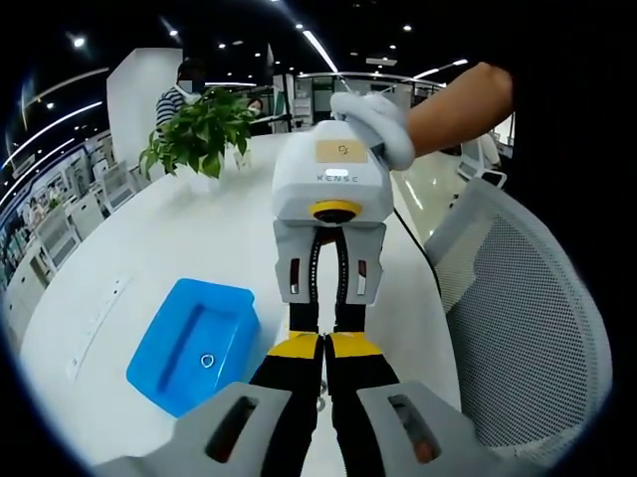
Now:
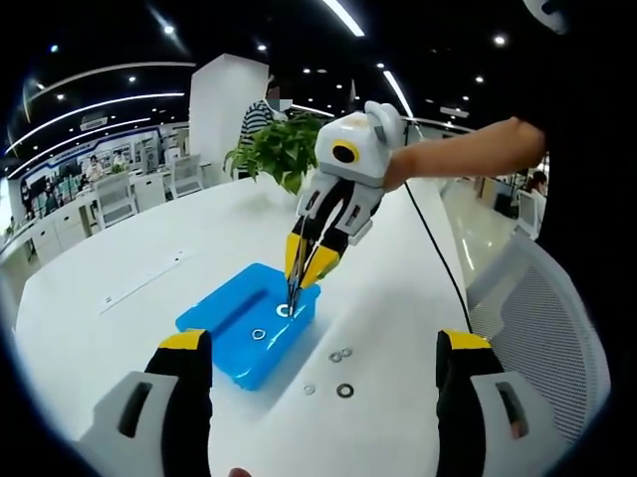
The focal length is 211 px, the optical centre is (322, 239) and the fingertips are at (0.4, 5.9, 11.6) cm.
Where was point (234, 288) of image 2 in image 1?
[169, 314]
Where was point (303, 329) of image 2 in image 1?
[251, 341]
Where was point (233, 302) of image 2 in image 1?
[173, 331]
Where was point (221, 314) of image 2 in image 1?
[165, 350]
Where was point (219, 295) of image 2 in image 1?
[156, 327]
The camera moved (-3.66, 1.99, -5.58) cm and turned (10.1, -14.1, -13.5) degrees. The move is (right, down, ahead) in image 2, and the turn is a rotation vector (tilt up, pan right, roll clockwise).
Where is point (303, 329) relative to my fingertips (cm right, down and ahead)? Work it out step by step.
Same point in image 1: (251, 341)
Lens distortion: too large to triangulate
Depth ≈ 26.6 cm
Right of the camera ≈ -2.7 cm
Down from the camera ≈ 12.2 cm
From the fingertips = (right, down, depth) - fingertips = (-2.7, 12.2, 26.6) - (0.4, 5.9, 11.6) = (-3.1, 6.3, 15.0) cm
Between the fingers? no
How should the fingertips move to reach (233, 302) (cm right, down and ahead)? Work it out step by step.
Same point in image 1: (173, 331)
Lens distortion: too large to triangulate
Depth ≈ 28.3 cm
Right of the camera ≈ -13.3 cm
Down from the camera ≈ 9.4 cm
From the fingertips = (right, down, depth) - fingertips = (-13.3, 9.4, 28.3) - (0.4, 5.9, 11.6) = (-13.7, 3.5, 16.7) cm
Between the fingers? no
